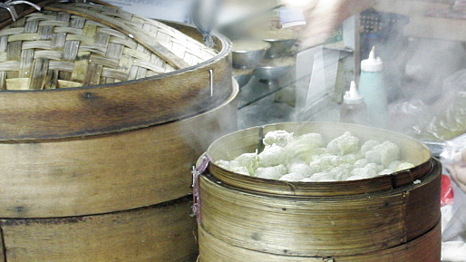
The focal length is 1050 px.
So how long's the pile of dumplings?
a) 0.18 meters
b) 0.28 meters
b
